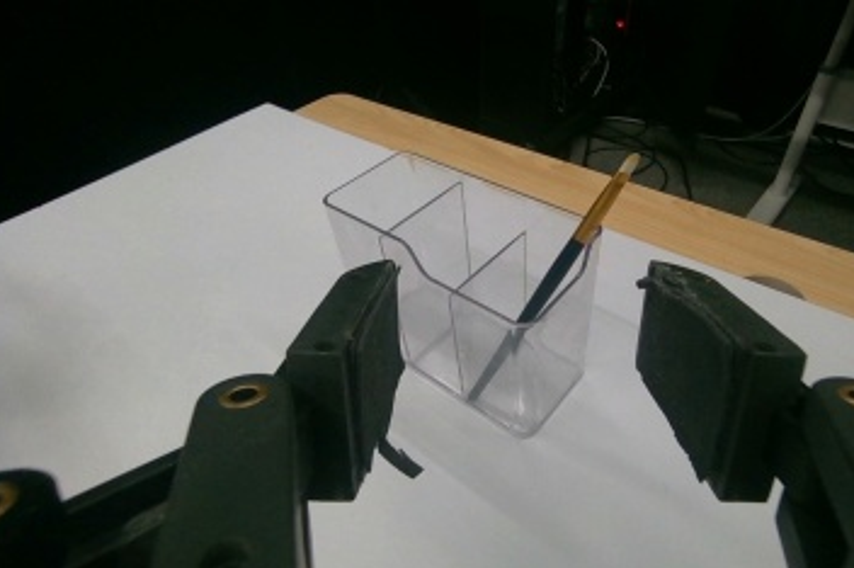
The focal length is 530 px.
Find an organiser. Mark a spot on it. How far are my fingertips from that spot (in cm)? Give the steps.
Where the fingertips would meet: pixel (520, 322), depth ≈ 11.2 cm
Organiser: pixel (471, 236), depth ≈ 29.3 cm
Forward = object depth - fingertip depth = 29.3 - 11.2 = 18.1 cm
Right of the fingertips ≈ -1.3 cm
Down from the fingertips ≈ -3.7 cm
Distance = √(forward² + right² + down²) = √(18.1² + (-1.3)² + (-3.7)²) = 18.5 cm
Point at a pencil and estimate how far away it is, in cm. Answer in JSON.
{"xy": [585, 234], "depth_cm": 23.0}
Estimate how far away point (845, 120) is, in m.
1.333
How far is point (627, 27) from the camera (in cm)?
174.3
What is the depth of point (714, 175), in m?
1.671
